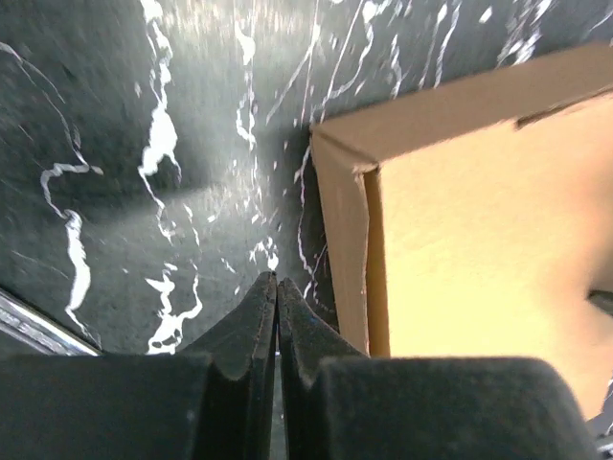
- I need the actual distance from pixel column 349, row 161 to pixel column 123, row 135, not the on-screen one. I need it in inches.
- 3.6 in
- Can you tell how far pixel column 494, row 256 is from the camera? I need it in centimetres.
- 19.4 cm
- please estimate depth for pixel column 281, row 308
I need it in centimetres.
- 10.9 cm
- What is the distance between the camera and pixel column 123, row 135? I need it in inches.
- 6.4 in
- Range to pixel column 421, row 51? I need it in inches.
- 7.9 in
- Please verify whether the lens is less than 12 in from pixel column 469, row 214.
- yes
